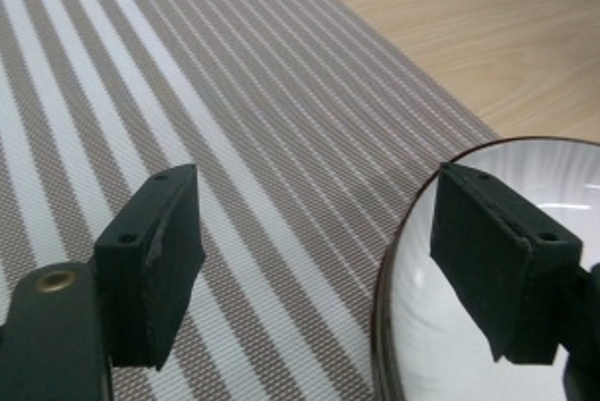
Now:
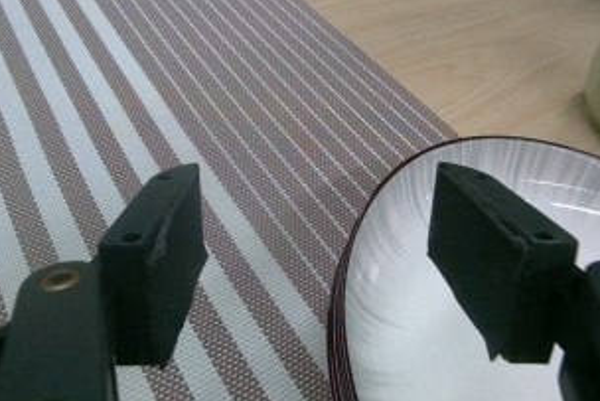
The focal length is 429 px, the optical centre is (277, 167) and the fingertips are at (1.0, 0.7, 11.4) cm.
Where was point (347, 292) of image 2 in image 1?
[394, 296]
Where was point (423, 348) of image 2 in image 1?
[469, 356]
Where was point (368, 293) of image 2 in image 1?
[413, 297]
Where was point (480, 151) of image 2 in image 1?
[527, 152]
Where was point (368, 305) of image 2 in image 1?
[414, 309]
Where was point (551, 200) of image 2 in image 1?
out of view
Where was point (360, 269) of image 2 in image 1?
[405, 273]
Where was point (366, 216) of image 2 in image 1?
[409, 217]
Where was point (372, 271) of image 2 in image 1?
[417, 275]
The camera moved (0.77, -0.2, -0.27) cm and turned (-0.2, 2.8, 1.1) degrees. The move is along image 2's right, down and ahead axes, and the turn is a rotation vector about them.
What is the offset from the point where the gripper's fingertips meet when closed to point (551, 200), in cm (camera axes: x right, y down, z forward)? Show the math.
In image 1: out of view, so can't triangulate
Depth ≈ 20.3 cm
Right of the camera = (x − centre x) × depth ÷ focal length = (551 − 277) × 20.3 ÷ 429 = 13.0 cm
Down from the camera = (y − centre y) × depth ÷ focal length = (200 − 167) × 20.3 ÷ 429 = 1.6 cm
Offset = (right, down, depth) − fingertips = (13.0, 1.6, 20.3) − (1.0, 0.7, 11.4) = (12.0, 0.9, 8.9) cm
Would the fingertips close on that exact spot? no
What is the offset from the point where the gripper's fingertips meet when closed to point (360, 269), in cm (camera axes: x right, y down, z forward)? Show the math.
In image 1: (405, 273)
Lens distortion: small
Corrected for the turn = (405, 273) rotated by (0.2, -2.8, -1.1) degrees = (384, 268)
Parallax in x = 384 − 360 = 24 px
Pixels from centre = 384 − 277 = 107 px
Depth = (focal length × move right − pixels from centre × move ahead) ÷ parallax = (429 × 0.77 − 107 × (-0.27)) ÷ 24 = (330.33 − (-28.89)) ÷ 24 = 359.22 ÷ 24 = 15.0 cm
Right of the camera = (x − centre x) × depth ÷ focal length = (360 − 277) × 15.0 ÷ 429 = 2.9 cm
Down from the camera = (y − centre y) × depth ÷ focal length = (269 − 167) × 15.0 ÷ 429 = 3.6 cm
Offset = (right, down, depth) − fingertips = (2.9, 3.6, 15.0) − (1.0, 0.7, 11.4) = (1.9, 2.9, 3.6) cm
Would the fingertips close on that exact spot? no
